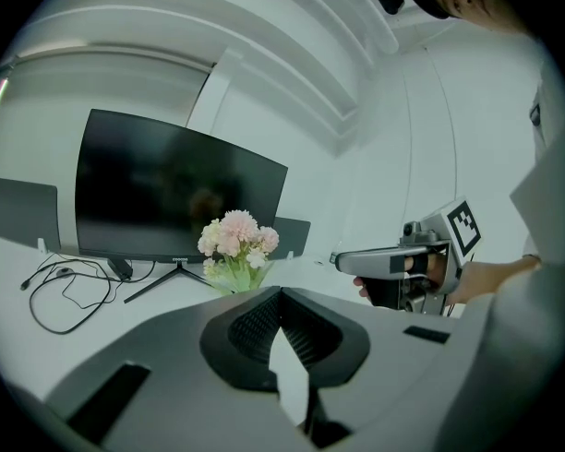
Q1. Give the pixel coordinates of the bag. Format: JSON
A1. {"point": null}

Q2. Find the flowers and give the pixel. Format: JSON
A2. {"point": [236, 241]}

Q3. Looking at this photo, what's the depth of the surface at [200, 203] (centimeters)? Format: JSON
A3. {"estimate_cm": 34.4}

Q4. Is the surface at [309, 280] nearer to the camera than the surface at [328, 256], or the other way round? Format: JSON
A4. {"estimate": "surface at [309, 280]"}

